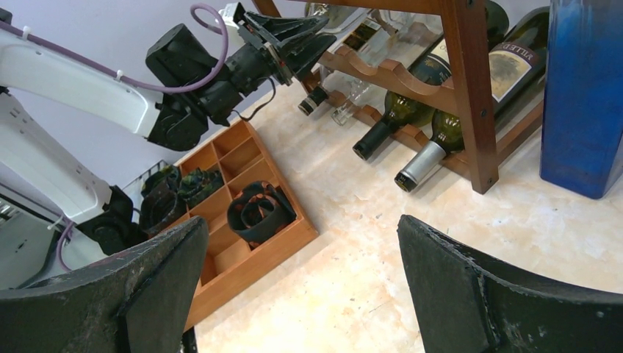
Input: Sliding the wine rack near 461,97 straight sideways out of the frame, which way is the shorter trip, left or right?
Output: right
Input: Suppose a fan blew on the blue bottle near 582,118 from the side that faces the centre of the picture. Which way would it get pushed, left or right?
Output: right
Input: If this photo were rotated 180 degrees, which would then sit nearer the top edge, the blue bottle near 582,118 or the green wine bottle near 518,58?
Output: the blue bottle
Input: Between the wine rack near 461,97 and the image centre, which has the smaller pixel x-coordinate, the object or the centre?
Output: the centre
